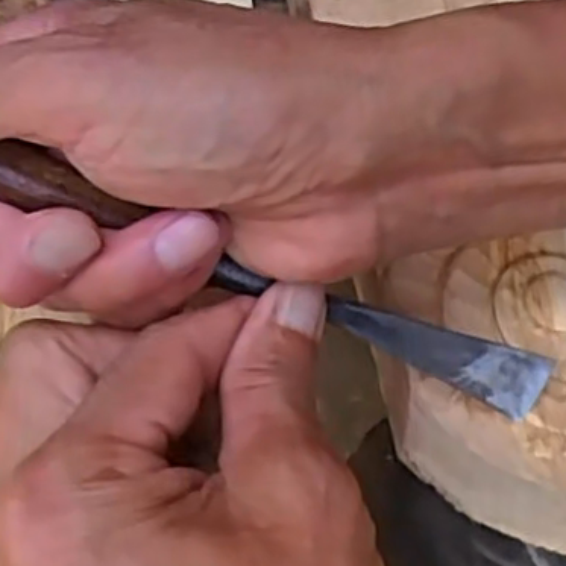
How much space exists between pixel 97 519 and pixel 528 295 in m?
0.16

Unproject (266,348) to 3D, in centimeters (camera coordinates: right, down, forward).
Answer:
(-0.4, 1.6, 22.7)

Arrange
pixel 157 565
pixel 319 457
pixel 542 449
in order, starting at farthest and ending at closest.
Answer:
1. pixel 542 449
2. pixel 319 457
3. pixel 157 565

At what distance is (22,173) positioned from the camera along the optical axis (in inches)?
8.72

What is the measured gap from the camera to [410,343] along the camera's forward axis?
255 millimetres

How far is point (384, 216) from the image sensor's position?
220mm

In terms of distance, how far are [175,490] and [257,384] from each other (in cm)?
3.9

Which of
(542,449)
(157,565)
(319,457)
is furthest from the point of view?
(542,449)

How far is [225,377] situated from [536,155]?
9.4 cm

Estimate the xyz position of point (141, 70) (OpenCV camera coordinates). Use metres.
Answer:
(-0.030, -0.045, 0.191)

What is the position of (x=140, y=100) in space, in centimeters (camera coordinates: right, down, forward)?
(-3.0, -3.8, 19.0)

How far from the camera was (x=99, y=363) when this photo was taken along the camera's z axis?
22.7 cm

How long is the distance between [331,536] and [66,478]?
2.07 inches

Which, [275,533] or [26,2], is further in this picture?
[26,2]

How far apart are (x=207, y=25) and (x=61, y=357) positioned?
3.38 inches

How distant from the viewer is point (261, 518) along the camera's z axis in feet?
0.61

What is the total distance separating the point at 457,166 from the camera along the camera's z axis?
21.6cm

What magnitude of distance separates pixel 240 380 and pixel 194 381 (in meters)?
0.01

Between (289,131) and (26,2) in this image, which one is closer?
(289,131)

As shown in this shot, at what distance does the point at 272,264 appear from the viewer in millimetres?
226

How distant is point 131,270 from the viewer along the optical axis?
0.21m

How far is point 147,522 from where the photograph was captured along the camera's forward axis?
0.18m

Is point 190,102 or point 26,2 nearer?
point 190,102
